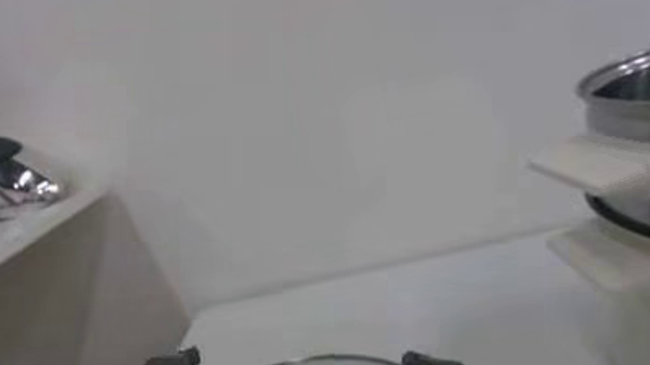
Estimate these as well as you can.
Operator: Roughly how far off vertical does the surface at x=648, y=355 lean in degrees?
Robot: ~2 deg
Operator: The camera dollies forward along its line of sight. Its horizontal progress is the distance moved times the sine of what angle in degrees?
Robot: ~75 deg
